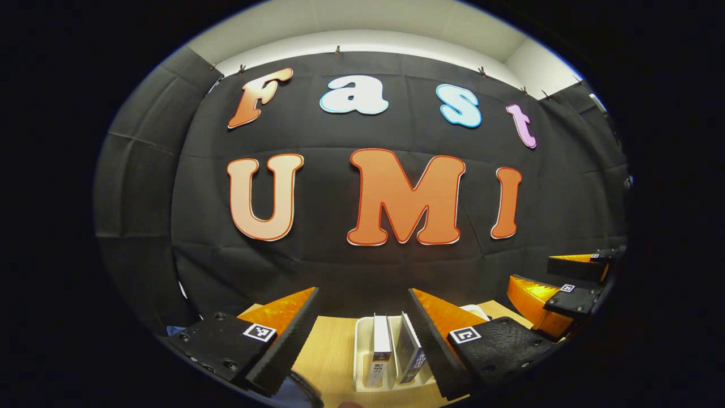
the spot at (430, 256) depth value (millimetres):
535
the spot at (280, 251) distance from lens (millimetres):
530
camera depth of the spot at (386, 195) (millimetres):
514
the spot at (493, 256) distance from lens (millimetres):
540
the spot at (470, 215) to the spot at (386, 195) straight line (millimetres):
312
camera-to-spot at (288, 270) distance (millimetres):
539
